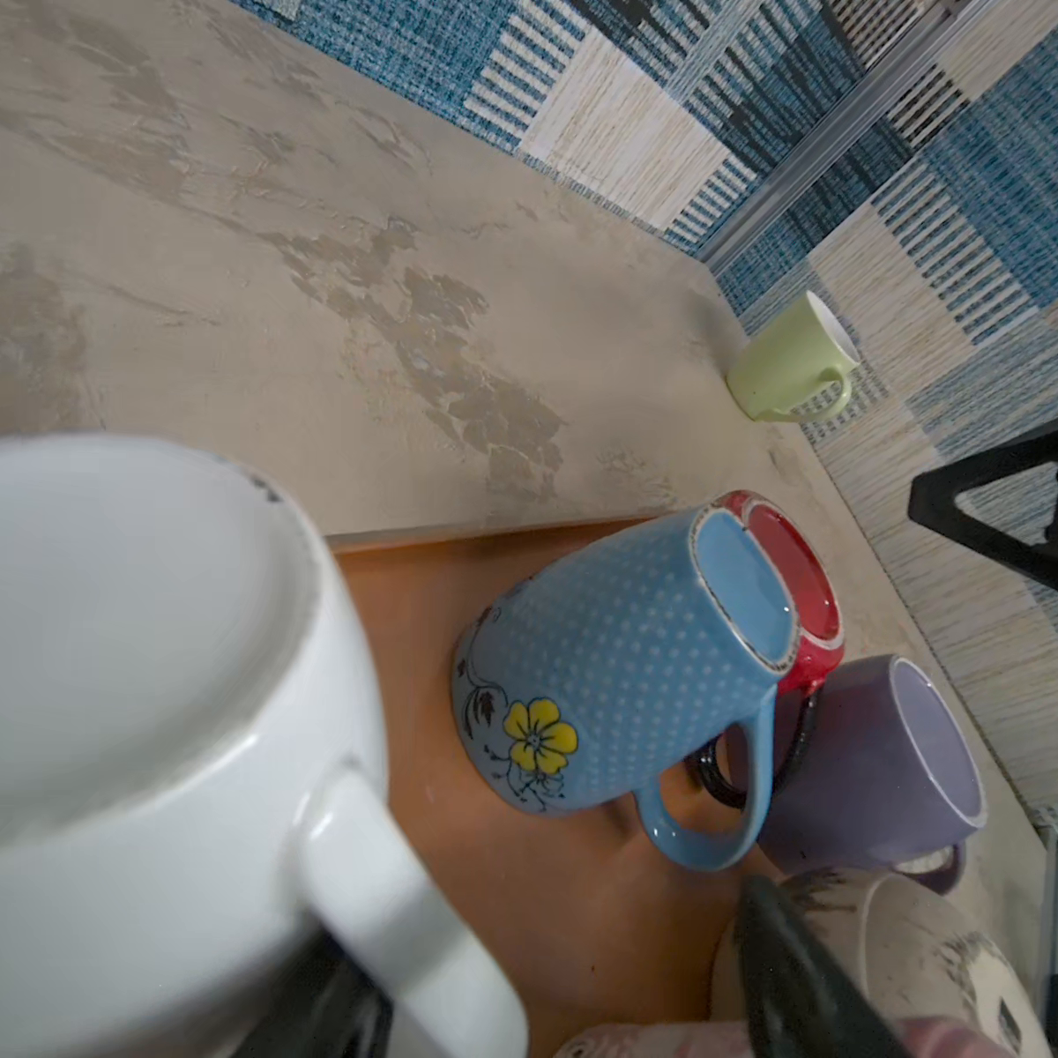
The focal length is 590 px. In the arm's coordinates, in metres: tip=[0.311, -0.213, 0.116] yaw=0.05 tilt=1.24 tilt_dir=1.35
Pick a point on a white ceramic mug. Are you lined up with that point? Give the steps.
White ceramic mug: pixel (74, 758)
Where the gripper would land if lowered straight down: (319, 923)
Error right in the picture ≈ -0.066 m
Error up in the picture ≈ -0.001 m
Picture right, in the arm's axes = (cos(yaw), sin(yaw)) = (cos(0.05), sin(0.05)) = (0.999, 0.050)
Picture up, in the arm's axes = (-sin(yaw), cos(yaw)) = (-0.050, 0.999)
Move = error right * picture right + error up * picture up = -0.066 * (0.999, 0.050) + (-0.001) * (-0.050, 0.999) = (-0.066, -0.004) m
New position = tip + move = (0.311, -0.213) + (-0.066, -0.004) = (0.245, -0.217) m
Length of the move = sqrt((-0.066)^2 + (-0.004)^2) = 0.066 m
Lined up (within 0.02 m)? 0.066 >= 0.02, so no
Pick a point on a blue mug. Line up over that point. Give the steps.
Blue mug: pixel (633, 651)
Where the gripper would land if lowered straight down: (319, 923)
Error right in the picture ≈ 0.047 m
Error up in the picture ≈ 0.059 m
Picture right, in the arm's axes = (cos(yaw), sin(yaw)) = (cos(0.05), sin(0.05)) = (0.999, 0.050)
Picture up, in the arm's axes = (-sin(yaw), cos(yaw)) = (-0.050, 0.999)
Move = error right * picture right + error up * picture up = 0.047 * (0.999, 0.050) + 0.059 * (-0.050, 0.999) = (0.044, 0.061) m
New position = tip + move = (0.311, -0.213) + (0.044, 0.061) = (0.355, -0.152) m
Length of the move = sqrt(0.044^2 + 0.061^2) = 0.075 m
Lined up already (within 0.02 m)? 0.075 >= 0.02, so no
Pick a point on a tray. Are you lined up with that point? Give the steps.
Tray: pixel (598, 923)
Where the gripper would land if lowered straight down: (319, 923)
Error right in the picture ≈ 0.099 m
Error up in the picture ≈ 0.006 m
Picture right, in the arm's axes = (cos(yaw), sin(yaw)) = (cos(0.05), sin(0.05)) = (0.999, 0.050)
Picture up, in the arm's axes = (-sin(yaw), cos(yaw)) = (-0.050, 0.999)
Move = error right * picture right + error up * picture up = 0.099 * (0.999, 0.050) + 0.006 * (-0.050, 0.999) = (0.099, 0.011) m
New position = tip + move = (0.311, -0.213) + (0.099, 0.011) = (0.410, -0.202) m
Length of the move = sqrt(0.099^2 + 0.011^2) = 0.100 m
Lined up (within 0.02 m)? 0.100 >= 0.02, so no
